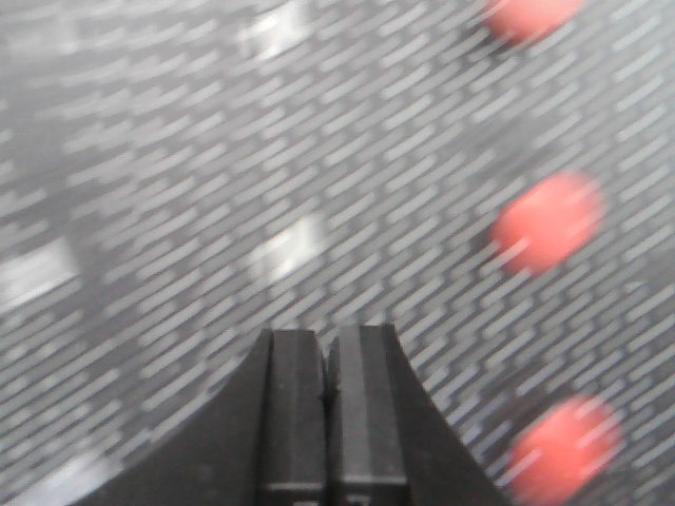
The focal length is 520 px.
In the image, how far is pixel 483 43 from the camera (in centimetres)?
27.6

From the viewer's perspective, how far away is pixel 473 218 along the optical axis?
0.279 meters

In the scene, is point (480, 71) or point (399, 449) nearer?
point (399, 449)

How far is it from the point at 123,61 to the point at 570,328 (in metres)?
0.269

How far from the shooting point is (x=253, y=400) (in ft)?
0.272

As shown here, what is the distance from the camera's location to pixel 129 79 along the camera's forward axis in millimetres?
258

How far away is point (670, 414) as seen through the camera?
29.2 centimetres

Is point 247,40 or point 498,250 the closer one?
point 247,40

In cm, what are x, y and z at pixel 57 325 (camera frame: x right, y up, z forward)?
(-13.5, -4.7, 26.6)

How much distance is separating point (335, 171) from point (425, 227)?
0.056 m

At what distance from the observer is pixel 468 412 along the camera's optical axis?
0.283m

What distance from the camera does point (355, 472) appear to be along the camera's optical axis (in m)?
0.071

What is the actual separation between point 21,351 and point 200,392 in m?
0.092

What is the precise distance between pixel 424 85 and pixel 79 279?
0.667ft

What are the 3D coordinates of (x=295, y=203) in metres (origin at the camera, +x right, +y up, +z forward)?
(-0.015, 0.014, 0.272)

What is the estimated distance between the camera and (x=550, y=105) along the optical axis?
0.921 ft

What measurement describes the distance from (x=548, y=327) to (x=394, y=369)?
0.220 meters

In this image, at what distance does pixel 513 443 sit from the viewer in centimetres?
28.4

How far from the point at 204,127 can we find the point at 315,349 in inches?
7.33

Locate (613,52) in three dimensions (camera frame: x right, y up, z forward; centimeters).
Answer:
(15.4, 9.6, 28.2)

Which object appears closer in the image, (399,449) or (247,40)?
(399,449)

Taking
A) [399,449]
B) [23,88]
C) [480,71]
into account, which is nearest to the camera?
[399,449]

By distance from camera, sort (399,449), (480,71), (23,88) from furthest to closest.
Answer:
(480,71) > (23,88) > (399,449)
